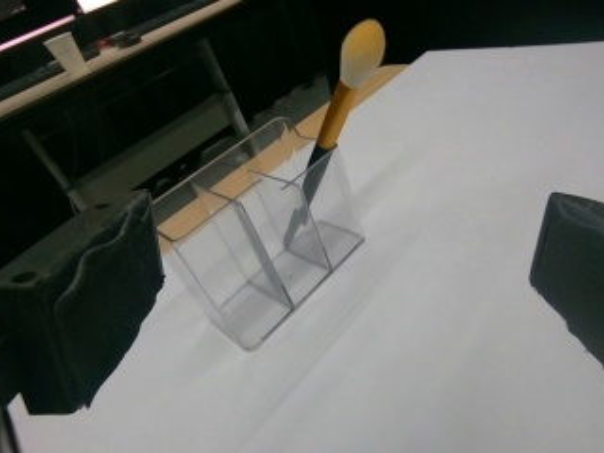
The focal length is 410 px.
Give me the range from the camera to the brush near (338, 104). From the viewpoint of this photo, the brush near (338, 104) is 251 mm away.
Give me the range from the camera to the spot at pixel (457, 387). From the viewpoint of this photo, the spot at pixel (457, 387) is 210 mm away.
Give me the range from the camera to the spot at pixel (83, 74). From the viewpoint of this photo, the spot at pixel (83, 74) is 1028 mm away.
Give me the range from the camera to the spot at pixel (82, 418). From the viewpoint of this photo, the spot at pixel (82, 418) is 279 mm away.
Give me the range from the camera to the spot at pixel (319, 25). From the viewpoint of this photo, the spot at pixel (319, 25) is 1508 mm away.
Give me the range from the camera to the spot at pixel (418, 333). From the viewpoint of this photo, the spot at pixel (418, 333) is 243 mm away.
